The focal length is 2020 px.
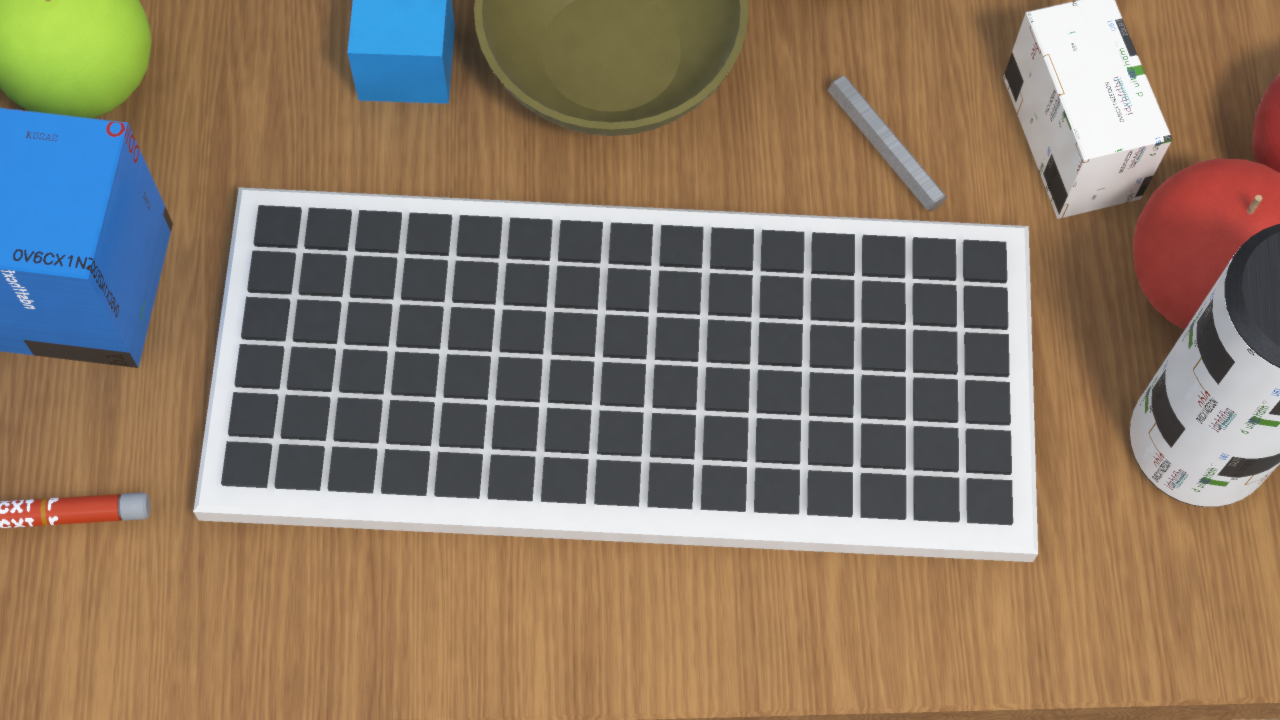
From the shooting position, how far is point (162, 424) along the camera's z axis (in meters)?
0.746

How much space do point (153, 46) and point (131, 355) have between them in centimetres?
14.0

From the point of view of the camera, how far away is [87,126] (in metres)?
0.702

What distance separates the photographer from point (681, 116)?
766 millimetres

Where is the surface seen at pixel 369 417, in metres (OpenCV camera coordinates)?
(-0.098, 0.021, 0.730)

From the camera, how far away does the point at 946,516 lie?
28.27 inches

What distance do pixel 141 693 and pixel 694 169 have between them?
286mm

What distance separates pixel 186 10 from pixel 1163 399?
0.412 meters

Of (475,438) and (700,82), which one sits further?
(700,82)

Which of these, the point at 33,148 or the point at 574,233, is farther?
the point at 574,233

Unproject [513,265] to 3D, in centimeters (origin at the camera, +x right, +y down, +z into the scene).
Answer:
(-4.7, -3.5, 75.4)

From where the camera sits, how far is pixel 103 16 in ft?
2.467

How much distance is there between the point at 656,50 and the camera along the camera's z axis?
805 millimetres

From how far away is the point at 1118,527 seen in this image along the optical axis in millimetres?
735

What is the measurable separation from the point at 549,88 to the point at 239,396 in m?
0.174

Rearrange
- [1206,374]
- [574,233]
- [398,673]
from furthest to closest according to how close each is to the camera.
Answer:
[574,233] → [398,673] → [1206,374]

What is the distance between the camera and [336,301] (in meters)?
0.747
